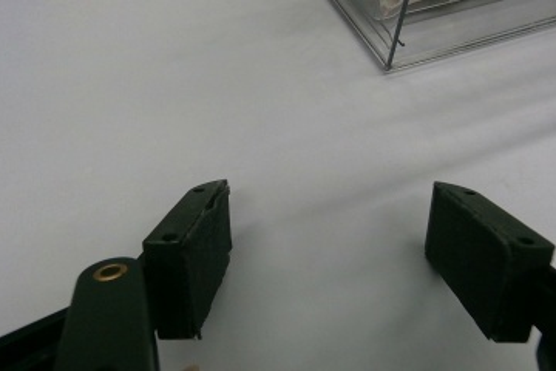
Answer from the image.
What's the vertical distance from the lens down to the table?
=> 103 millimetres
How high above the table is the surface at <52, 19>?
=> 0 millimetres
